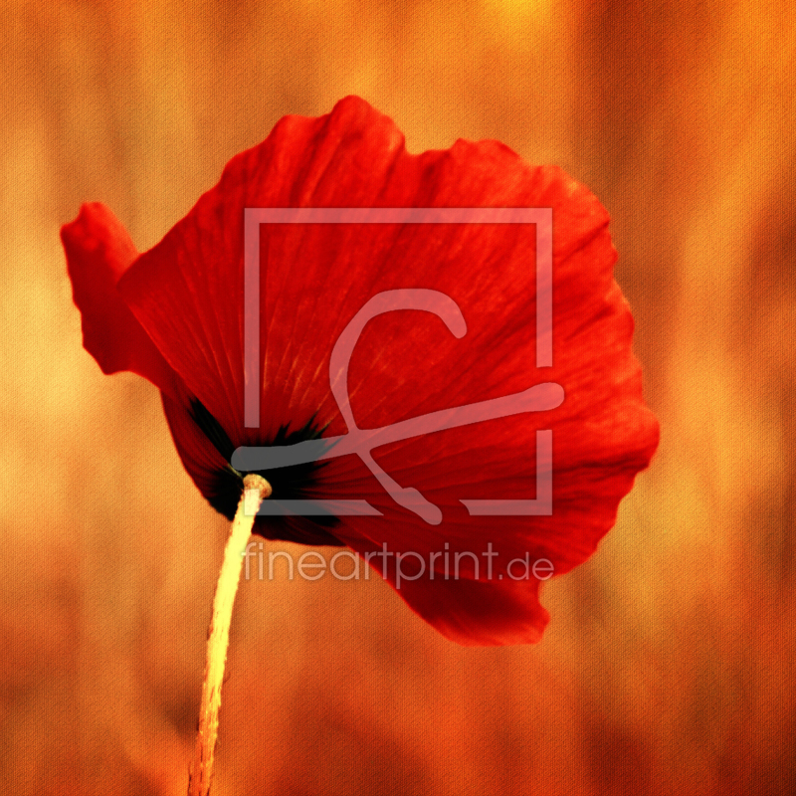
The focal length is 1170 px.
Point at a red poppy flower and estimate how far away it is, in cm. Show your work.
Location: (388, 355)
Opposite edges: (90, 204), (623, 495)
Apparent size = √((623 − 90)² + (495 − 204)²) = 607 px
Physical size ≈ 7.2 cm
Depth = focal length × physical size / apparent size = 1170 × 7.2 / 607 = 13.9 cm
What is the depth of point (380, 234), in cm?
13.5
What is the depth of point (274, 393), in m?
0.14
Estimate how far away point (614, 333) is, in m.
0.14
